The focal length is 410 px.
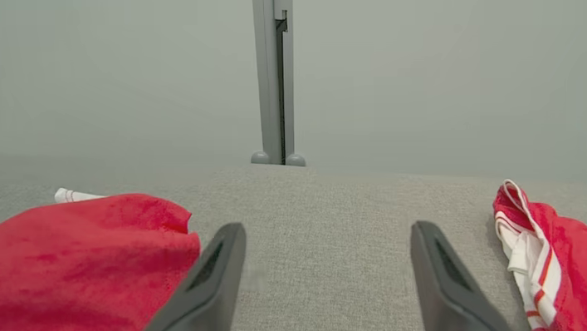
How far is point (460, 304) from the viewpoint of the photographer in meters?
0.077

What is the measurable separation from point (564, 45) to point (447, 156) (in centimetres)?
28.0

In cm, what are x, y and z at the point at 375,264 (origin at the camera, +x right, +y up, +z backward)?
(6.1, -7.3, -29.6)

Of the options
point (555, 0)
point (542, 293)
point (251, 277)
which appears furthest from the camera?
point (555, 0)

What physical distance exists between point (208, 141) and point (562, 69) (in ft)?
2.270

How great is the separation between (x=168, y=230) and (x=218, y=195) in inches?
6.74

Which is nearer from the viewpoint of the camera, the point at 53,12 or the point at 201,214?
the point at 201,214

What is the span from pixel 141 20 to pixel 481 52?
2.081 feet

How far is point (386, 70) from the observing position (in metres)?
0.780

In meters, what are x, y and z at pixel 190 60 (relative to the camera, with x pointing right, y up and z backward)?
(-0.197, 0.201, -0.825)

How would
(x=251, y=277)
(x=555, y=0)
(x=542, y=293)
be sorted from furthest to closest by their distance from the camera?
(x=555, y=0), (x=251, y=277), (x=542, y=293)

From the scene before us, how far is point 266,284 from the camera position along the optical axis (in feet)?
0.916

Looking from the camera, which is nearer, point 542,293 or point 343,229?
point 542,293

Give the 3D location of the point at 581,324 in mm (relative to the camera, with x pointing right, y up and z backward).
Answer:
(156, -86, -205)

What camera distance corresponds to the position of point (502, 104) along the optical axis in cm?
76.5

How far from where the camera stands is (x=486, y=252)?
1.015 feet

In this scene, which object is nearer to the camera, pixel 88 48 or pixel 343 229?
pixel 343 229

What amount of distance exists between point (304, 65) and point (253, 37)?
0.106m

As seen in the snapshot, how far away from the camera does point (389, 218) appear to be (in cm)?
36.2

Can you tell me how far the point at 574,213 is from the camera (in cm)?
38.0

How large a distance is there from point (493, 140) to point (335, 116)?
1.027 feet

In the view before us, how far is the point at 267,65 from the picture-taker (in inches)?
31.83

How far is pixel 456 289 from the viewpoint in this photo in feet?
0.265
